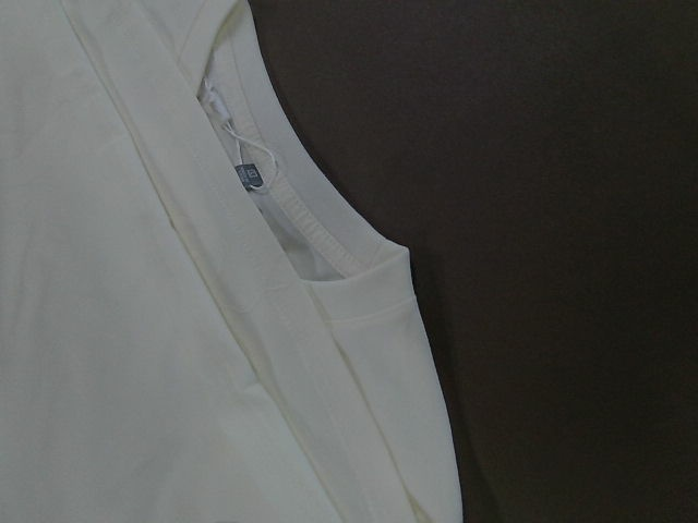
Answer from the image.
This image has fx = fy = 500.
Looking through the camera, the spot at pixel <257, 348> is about 0.266 metres away.
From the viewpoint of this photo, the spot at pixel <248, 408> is 0.264 metres away.
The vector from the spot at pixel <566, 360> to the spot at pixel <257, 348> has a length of 0.150 metres.
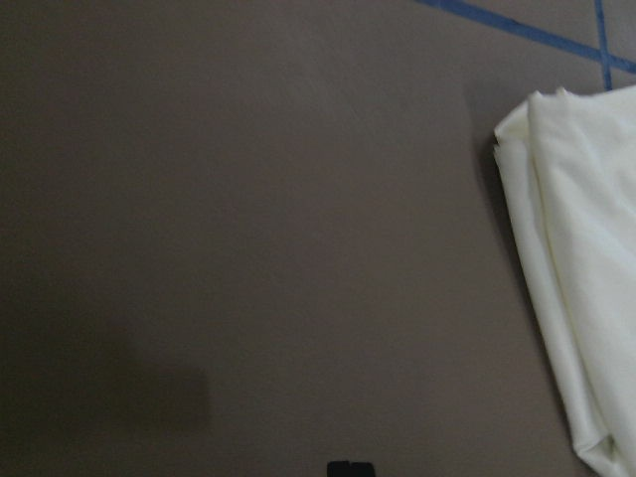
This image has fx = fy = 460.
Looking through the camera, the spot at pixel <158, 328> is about 0.185 metres away.
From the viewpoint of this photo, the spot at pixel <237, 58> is 0.213 metres away.
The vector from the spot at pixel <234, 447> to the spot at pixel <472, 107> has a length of 0.228 metres.
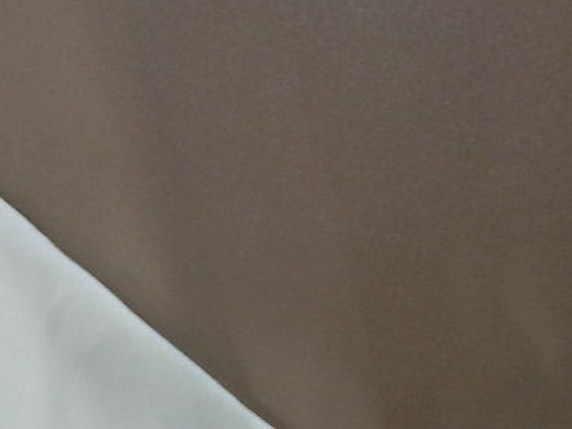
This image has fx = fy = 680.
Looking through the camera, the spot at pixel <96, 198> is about 0.169 metres away.
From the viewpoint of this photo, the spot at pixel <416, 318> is 0.155 metres away.
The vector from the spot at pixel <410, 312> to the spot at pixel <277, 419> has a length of 0.041 metres.
